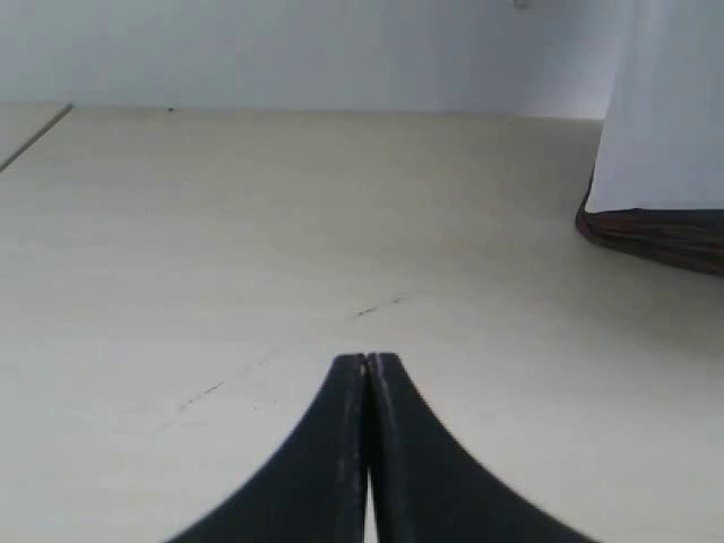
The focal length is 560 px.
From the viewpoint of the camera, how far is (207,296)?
390 mm

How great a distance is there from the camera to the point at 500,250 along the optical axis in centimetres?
43.8

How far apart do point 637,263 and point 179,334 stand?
337 mm

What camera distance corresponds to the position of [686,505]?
0.271 meters

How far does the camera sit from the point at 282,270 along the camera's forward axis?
0.414 meters

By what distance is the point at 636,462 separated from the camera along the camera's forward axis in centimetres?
29.0

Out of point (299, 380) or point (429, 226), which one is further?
point (429, 226)

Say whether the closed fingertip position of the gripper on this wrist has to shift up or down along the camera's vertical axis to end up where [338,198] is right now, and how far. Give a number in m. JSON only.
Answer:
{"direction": "up", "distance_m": 0.075}

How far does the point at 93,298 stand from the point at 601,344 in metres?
0.341

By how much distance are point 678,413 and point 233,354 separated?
0.260 metres

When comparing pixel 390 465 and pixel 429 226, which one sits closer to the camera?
pixel 390 465

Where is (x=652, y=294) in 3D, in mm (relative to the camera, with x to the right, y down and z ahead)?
(206, 34, 397)

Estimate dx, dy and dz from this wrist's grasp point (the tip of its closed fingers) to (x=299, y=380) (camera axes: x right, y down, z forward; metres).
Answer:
(-0.038, 0.048, 0.211)

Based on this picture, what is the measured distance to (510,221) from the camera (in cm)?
47.2

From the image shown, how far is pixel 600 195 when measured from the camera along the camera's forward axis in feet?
1.438

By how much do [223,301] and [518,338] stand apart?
0.657ft

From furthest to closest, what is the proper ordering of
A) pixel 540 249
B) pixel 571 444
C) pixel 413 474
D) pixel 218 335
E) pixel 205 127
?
pixel 205 127 > pixel 540 249 > pixel 218 335 > pixel 571 444 > pixel 413 474

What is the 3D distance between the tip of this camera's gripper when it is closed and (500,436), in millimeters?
209

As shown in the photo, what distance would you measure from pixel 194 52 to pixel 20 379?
0.413 metres

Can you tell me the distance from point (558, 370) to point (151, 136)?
1.546 feet

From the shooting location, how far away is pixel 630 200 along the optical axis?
1.383ft

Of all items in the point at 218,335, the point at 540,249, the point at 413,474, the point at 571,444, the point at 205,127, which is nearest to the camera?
the point at 413,474

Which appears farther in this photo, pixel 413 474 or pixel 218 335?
pixel 218 335

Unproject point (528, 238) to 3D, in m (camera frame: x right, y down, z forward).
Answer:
(0.137, -0.007, 0.452)

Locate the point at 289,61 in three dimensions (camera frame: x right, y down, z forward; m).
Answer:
(-0.079, -0.206, 0.623)

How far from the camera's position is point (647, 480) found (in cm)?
28.1

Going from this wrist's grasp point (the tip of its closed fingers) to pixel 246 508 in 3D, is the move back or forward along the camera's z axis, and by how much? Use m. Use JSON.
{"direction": "back", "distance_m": 0.055}
